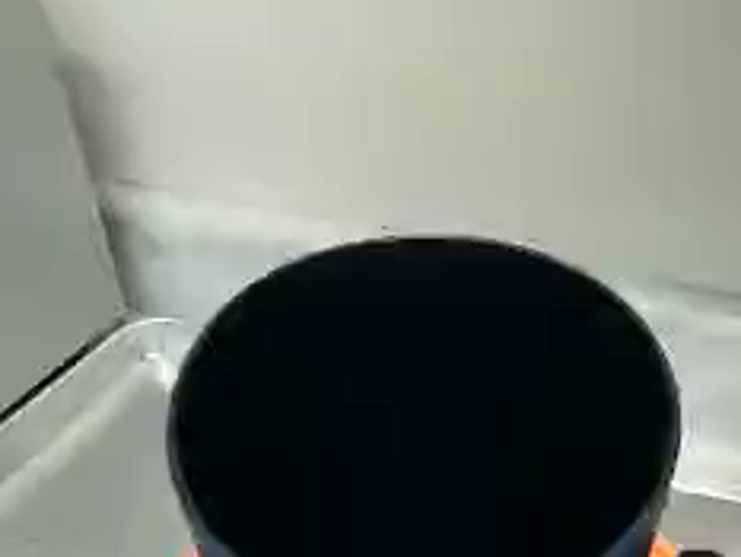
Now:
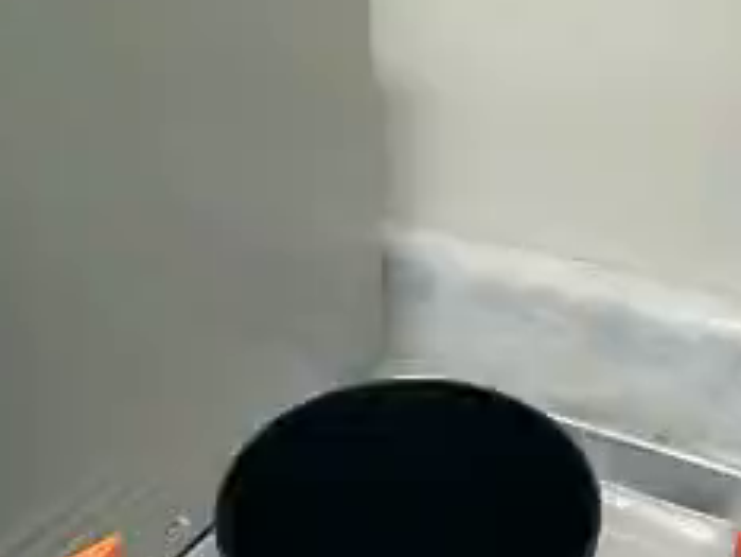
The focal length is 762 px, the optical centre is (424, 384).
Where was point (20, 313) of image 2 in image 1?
out of view
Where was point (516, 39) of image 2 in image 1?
[191, 27]
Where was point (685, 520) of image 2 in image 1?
hidden
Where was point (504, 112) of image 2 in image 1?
[195, 89]
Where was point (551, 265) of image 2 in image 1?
[256, 216]
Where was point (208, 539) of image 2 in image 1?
out of view
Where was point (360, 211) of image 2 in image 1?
[70, 180]
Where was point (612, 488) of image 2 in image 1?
hidden
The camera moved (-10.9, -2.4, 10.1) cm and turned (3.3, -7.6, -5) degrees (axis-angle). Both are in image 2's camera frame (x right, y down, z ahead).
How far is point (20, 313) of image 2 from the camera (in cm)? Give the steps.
Same point in image 1: out of view, so can't triangulate
Depth ≈ 24.2 cm
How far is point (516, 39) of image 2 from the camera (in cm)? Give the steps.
Same point in image 1: (191, 27)
Lens distortion: small
With the camera's turn undone = (191, 27) rotated by (-3.3, 7.6, 5) degrees = (330, 75)
Shift in x = 330 − 516 = -186 px
Pixels from centre = 330 − 424 = -94 px
Depth = (focal length × move right − pixels from centre × move ahead) ÷ shift = (762 × (-10.9) − (-94) × 10.1) ÷ (-186) = (-8305.8 − (-949.4)) ÷ (-186) = -7356.4 ÷ (-186) = 39.6 cm
